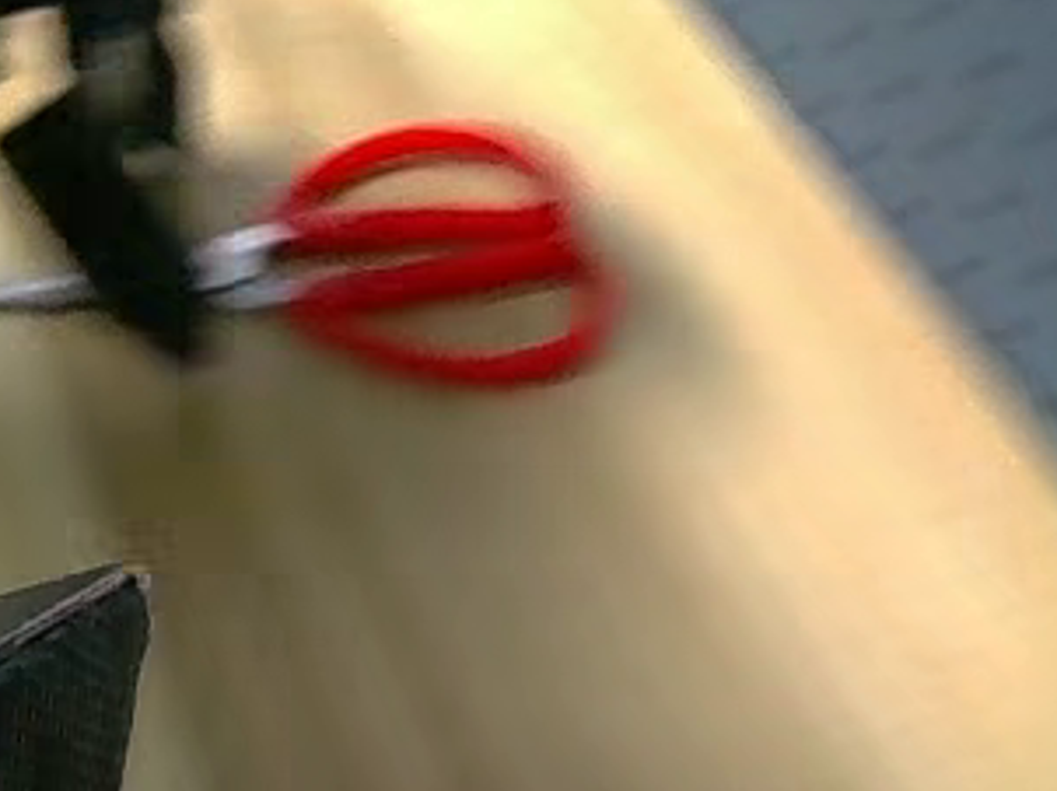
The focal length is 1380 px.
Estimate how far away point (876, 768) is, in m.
0.29
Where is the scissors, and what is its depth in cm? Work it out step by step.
Location: (488, 246)
Opposite edges: (289, 192), (615, 318)
Apparent size = √((615 − 289)² + (318 − 192)²) = 350 px
Physical size ≈ 9.3 cm
Depth = focal length × physical size ÷ apparent size = 1380 × 9.3 ÷ 350 = 36.7 cm
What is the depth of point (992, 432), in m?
0.36
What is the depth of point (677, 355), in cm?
35.9
